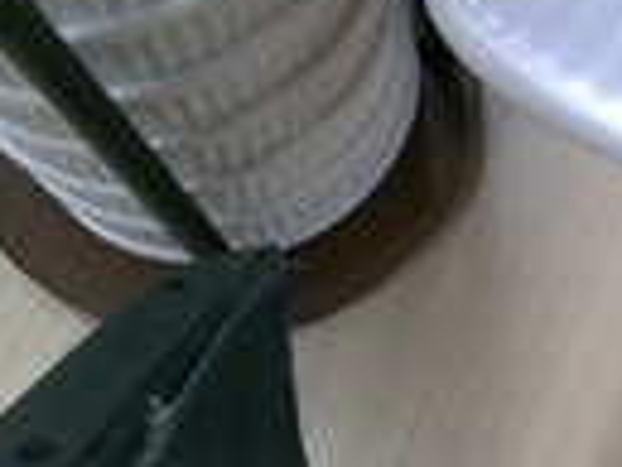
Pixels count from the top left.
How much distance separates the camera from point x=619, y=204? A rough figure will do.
22 centimeters
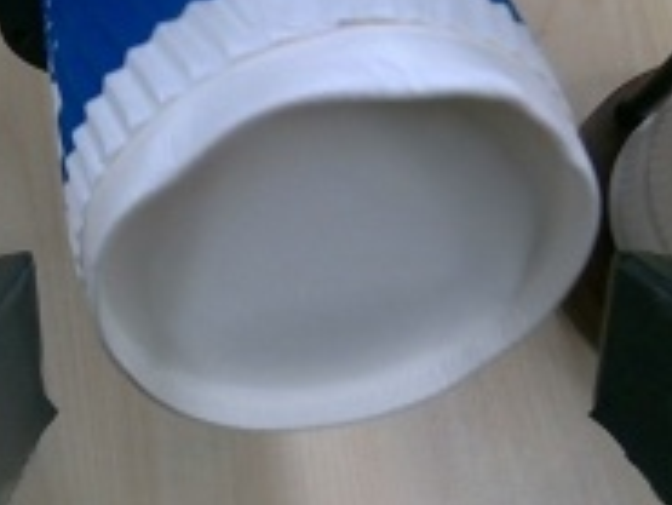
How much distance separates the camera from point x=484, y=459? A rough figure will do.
21 centimeters
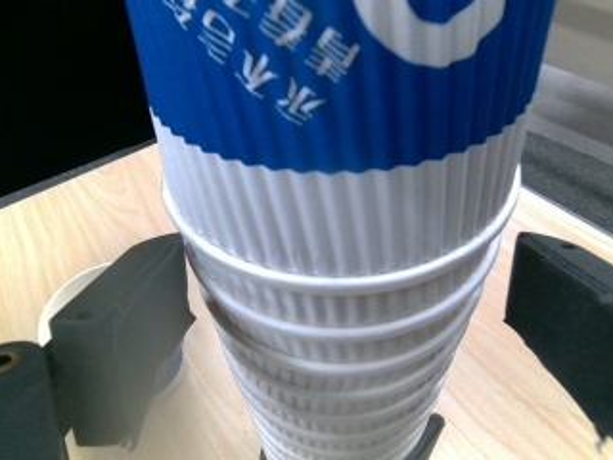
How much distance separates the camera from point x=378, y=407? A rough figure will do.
9 centimeters
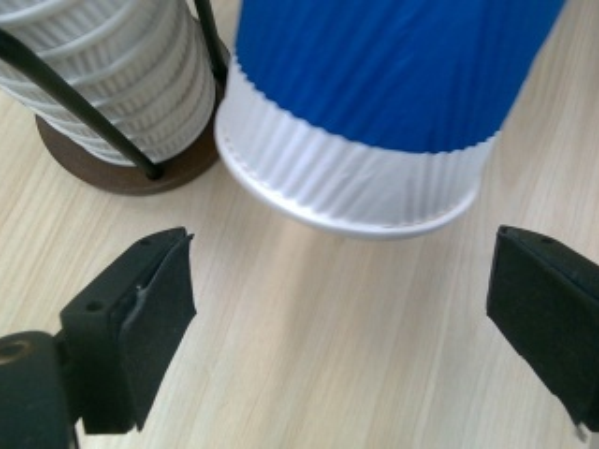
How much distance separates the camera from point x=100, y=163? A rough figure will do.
20 centimeters
